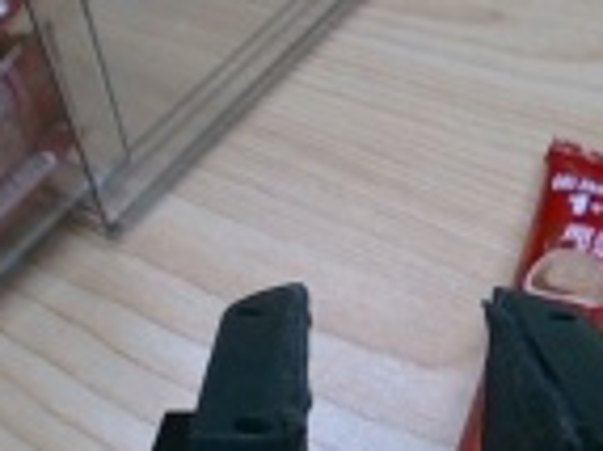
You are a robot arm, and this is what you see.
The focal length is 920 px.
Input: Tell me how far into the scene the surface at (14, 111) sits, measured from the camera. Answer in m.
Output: approx. 0.175 meters
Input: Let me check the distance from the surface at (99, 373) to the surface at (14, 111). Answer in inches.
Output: approx. 2.0 inches
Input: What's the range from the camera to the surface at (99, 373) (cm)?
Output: approx. 17.3 centimeters
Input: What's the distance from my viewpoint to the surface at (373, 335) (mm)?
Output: approx. 175 millimeters
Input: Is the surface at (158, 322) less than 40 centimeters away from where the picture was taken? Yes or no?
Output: yes
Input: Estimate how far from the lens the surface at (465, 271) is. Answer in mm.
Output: approx. 184 millimeters
